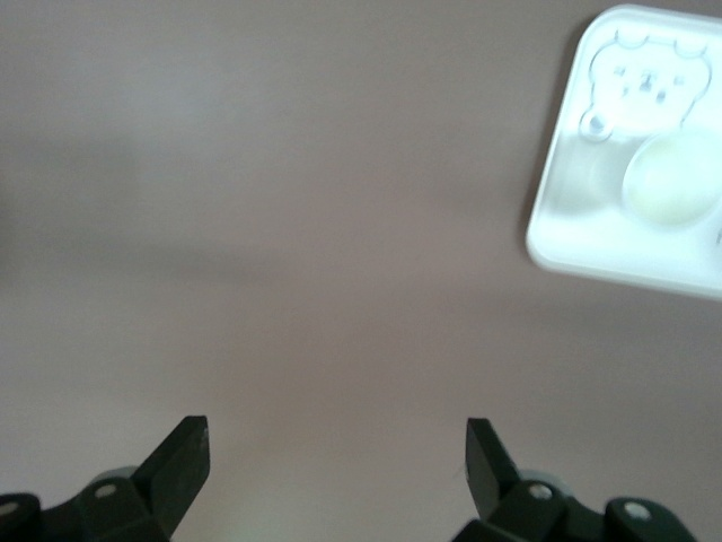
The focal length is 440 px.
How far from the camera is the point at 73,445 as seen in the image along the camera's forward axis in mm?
517

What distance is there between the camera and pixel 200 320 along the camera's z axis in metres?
0.461

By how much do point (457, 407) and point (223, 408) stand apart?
0.259 m

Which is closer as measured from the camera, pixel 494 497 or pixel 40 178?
pixel 494 497

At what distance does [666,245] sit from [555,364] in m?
0.154

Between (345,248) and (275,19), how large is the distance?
0.211 m

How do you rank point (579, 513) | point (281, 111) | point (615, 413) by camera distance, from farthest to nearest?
point (615, 413), point (281, 111), point (579, 513)

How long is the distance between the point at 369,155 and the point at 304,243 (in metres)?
0.106

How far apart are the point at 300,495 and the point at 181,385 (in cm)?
19.2

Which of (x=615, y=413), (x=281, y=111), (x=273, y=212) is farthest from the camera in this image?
(x=615, y=413)

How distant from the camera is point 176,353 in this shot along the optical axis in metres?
0.474

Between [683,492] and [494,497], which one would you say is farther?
[683,492]

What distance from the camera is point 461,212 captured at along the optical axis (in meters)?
0.415

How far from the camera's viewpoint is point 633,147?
0.385m

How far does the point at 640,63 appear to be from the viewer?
36.6 centimetres

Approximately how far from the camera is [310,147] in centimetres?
40.6

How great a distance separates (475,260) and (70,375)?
0.463 m

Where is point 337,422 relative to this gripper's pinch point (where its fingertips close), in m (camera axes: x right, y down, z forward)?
(-0.019, 0.102, 0.323)

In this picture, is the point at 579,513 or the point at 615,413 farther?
the point at 615,413

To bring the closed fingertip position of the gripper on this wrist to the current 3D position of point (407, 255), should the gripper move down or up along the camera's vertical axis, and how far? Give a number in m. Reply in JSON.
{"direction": "up", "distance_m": 0.082}

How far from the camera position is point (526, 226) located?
415mm

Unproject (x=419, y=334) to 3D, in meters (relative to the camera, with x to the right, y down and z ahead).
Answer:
(0.056, 0.061, 0.452)

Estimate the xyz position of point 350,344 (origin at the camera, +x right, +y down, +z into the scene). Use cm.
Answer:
(-1.5, 7.2, 45.9)

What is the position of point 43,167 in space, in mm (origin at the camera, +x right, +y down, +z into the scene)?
(-315, -106, 425)

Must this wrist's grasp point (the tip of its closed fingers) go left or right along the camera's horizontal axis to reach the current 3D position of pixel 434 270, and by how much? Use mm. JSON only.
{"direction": "right", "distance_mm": 80}

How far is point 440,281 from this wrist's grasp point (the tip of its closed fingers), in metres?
0.289

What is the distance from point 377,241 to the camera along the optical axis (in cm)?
42.7
